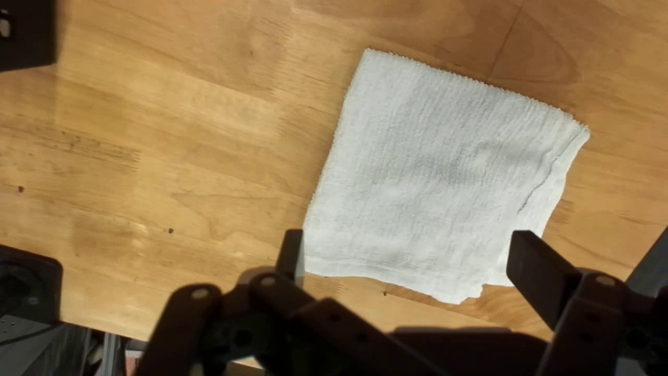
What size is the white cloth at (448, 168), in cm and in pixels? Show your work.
Real size ≈ 21.6 cm
Endpoints: (409, 288), (478, 81)
Apparent size = √((478 − 409)² + (288 − 81)²) = 218 px
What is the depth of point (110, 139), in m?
0.340
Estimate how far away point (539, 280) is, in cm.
13.6
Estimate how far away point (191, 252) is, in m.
0.388
